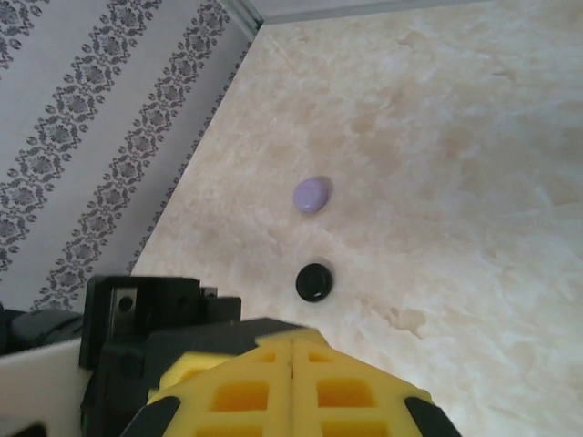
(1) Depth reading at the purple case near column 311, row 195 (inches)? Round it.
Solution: 19 inches
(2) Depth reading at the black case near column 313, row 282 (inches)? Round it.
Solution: 17 inches
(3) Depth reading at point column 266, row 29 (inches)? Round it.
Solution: 29 inches
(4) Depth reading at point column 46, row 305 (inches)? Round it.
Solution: 26 inches
